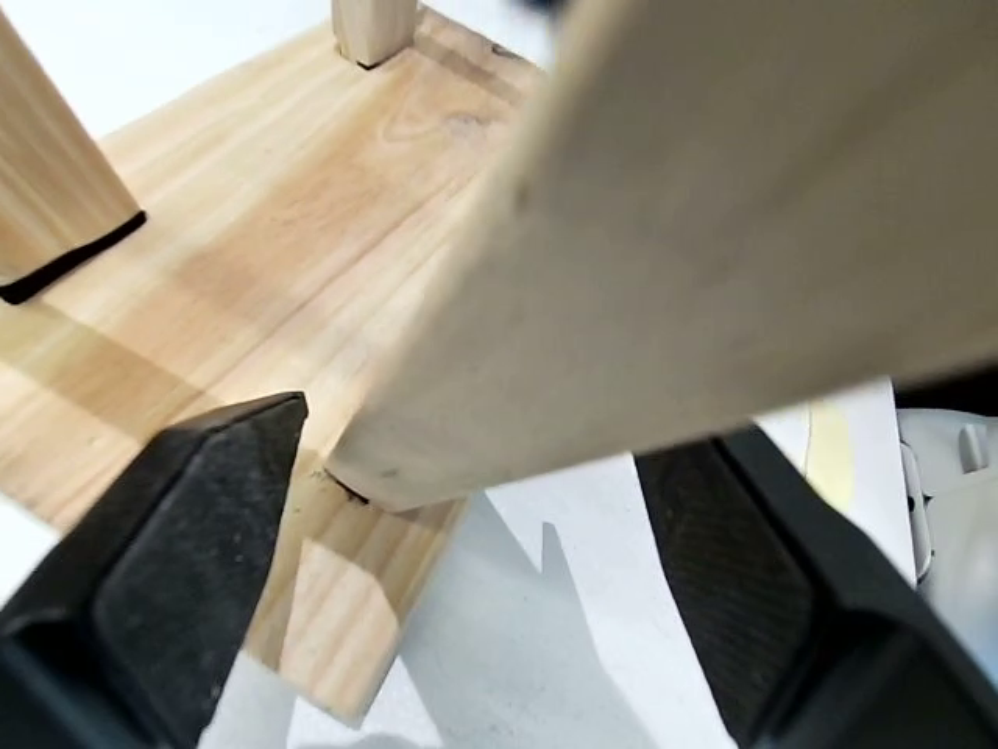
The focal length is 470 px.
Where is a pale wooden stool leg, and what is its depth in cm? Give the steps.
Pixel: (371, 30)
Endpoints: (336, 34), (412, 34)
Size in pixels = 412 - 336 = 76 px
Real size ≈ 3.4 cm
Distance from the camera = focal length · real size / size in pixels = 470 · 3.4 / 76 = 21.0 cm
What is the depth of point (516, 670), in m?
0.122
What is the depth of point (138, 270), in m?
0.129
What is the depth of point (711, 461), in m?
0.063
